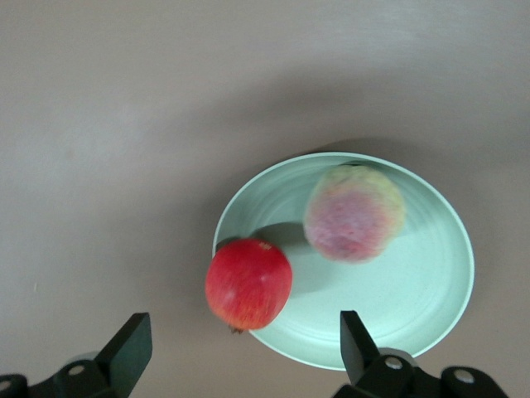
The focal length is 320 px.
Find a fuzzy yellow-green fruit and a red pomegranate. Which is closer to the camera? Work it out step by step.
Fuzzy yellow-green fruit: at (354, 213), depth ≈ 23.1 cm
Red pomegranate: at (248, 285), depth ≈ 27.0 cm
Compare the depths: 23.1 < 27.0
Closer to the camera: fuzzy yellow-green fruit
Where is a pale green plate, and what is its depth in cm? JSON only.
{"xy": [431, 308], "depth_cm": 29.5}
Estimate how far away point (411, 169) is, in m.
0.269
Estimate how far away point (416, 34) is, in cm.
23.3
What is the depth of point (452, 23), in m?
0.226
